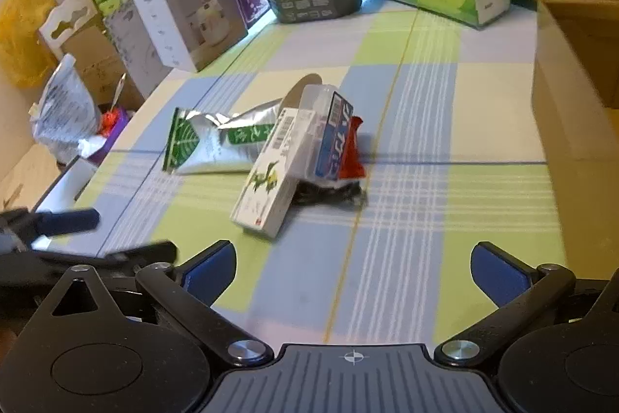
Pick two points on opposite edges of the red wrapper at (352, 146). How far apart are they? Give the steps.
Actual size: about 6.1 cm
Endpoints: (352, 116), (352, 179)
Size in pixels = 179 - 116 = 63 px
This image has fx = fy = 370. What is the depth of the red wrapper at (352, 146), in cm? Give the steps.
Depth = focal length * actual size / size in pixels = 370 * 6.1 / 63 = 35.8 cm
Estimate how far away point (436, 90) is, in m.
0.417
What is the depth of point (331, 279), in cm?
27.5
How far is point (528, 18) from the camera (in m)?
0.504
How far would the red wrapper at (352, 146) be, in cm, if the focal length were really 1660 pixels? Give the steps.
Depth = focal length * actual size / size in pixels = 1660 * 6.1 / 63 = 160.7 cm
